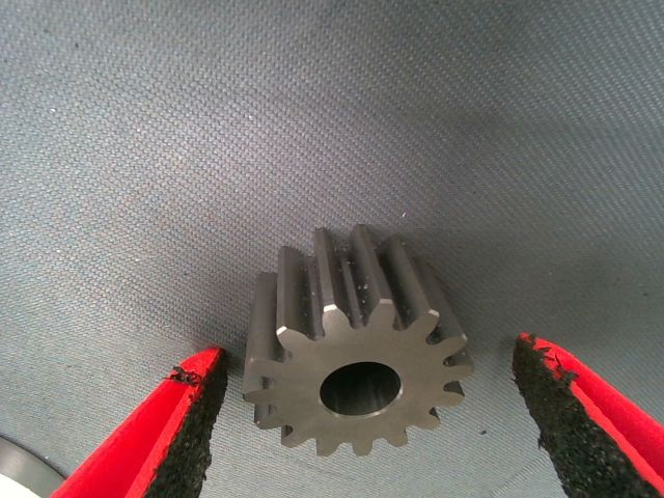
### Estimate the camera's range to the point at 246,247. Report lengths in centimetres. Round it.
9 cm.

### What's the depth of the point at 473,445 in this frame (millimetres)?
132 mm.

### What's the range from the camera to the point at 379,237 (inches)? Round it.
4 in.

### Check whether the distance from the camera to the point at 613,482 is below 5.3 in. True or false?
True.

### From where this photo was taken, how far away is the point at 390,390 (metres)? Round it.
0.08 m.

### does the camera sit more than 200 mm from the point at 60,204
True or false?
False.

